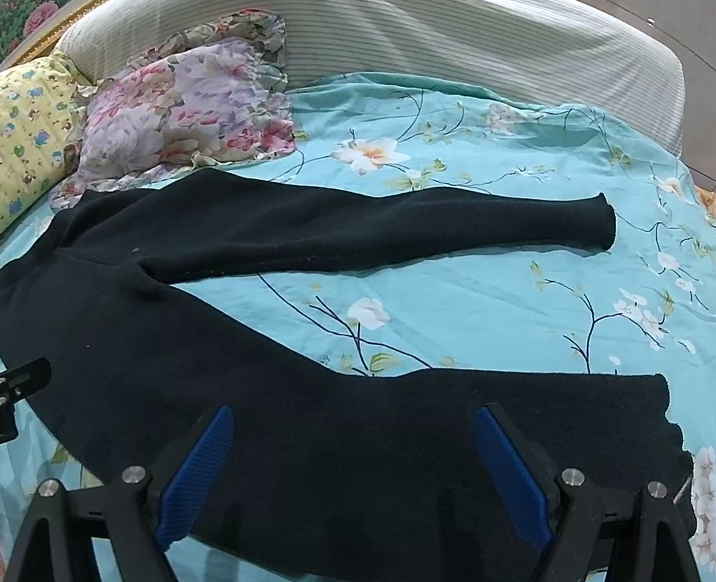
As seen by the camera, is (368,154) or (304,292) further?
(368,154)

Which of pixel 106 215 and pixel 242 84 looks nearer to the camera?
pixel 106 215

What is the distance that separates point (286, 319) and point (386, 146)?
0.33 metres

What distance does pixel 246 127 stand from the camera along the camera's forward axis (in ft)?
1.46

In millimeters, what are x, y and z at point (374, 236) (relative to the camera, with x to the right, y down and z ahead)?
(14, -45, 277)

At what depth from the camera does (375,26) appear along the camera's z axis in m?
0.43

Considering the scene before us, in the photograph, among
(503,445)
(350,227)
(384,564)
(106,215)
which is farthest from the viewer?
(106,215)

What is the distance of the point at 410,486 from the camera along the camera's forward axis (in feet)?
0.45

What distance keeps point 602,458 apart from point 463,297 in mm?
149

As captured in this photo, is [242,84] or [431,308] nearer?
[431,308]

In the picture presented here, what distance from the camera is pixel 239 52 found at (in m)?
0.42

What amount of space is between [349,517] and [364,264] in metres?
0.19

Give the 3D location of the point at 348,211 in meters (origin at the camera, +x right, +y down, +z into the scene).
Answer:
(-0.009, -0.079, 0.333)

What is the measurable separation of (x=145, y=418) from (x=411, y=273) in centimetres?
22.0

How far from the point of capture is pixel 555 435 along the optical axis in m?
0.14

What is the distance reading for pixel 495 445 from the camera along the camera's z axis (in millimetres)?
92

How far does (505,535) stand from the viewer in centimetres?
11.2

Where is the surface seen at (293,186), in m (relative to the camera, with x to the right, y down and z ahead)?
(-0.070, -0.116, 0.359)

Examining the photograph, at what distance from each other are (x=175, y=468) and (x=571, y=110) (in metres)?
0.65

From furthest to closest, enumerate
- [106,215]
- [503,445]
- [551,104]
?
[551,104] > [106,215] > [503,445]

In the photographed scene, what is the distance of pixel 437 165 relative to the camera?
0.41m

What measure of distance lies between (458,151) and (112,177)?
55.8 cm

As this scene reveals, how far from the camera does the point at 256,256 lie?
272 millimetres
